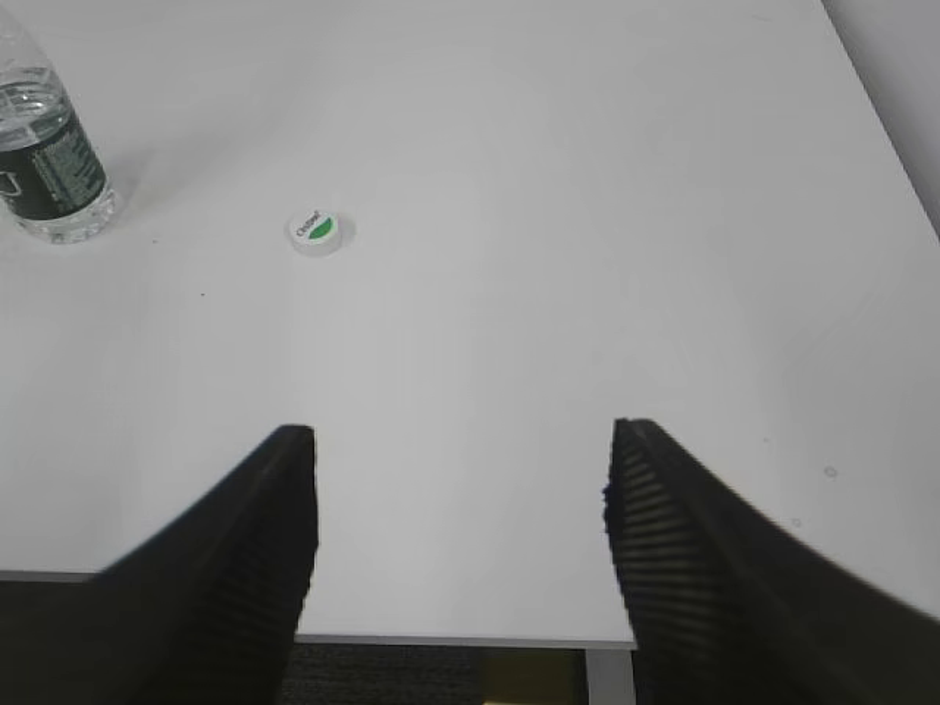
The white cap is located 35.0 centimetres from the end effector's fingertips.
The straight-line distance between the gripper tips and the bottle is 37.7 centimetres.
